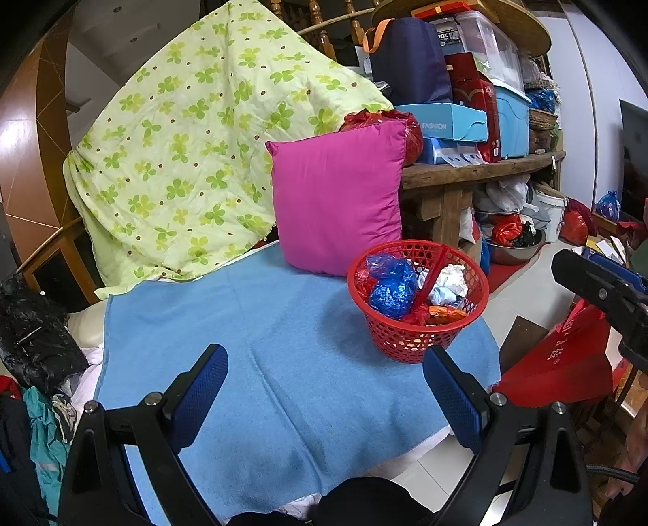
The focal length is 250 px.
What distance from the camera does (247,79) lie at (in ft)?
2.292

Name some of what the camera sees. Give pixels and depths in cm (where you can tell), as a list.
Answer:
- blue towel [283,344]: 49.5 cm
- green clover quilt [194,162]: 93.7 cm
- red mesh basket [417,340]
- magenta pillow [338,198]: 52.0 cm
- crumpled blue foil wrapper [391,297]: 35.7 cm
- red bag [559,364]

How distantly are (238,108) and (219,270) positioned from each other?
0.643 m

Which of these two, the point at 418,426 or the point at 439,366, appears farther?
the point at 418,426

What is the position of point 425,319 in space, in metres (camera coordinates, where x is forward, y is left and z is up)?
(0.352, -0.155, -0.063)

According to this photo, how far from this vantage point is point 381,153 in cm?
44.6

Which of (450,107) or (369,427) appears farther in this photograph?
(450,107)

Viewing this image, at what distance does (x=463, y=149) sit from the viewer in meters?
0.629

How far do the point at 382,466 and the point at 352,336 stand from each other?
0.258 metres

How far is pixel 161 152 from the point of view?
849 millimetres

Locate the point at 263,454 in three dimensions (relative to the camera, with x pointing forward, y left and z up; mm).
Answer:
(298, 90, -266)

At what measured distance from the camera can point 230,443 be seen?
319mm

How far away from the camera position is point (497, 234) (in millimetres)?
1065

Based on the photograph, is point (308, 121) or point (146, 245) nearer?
point (308, 121)

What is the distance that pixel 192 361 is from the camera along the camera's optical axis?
1.617ft

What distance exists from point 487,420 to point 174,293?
892 millimetres

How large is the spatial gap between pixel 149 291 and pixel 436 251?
876 mm

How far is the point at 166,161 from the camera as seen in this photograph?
0.875m
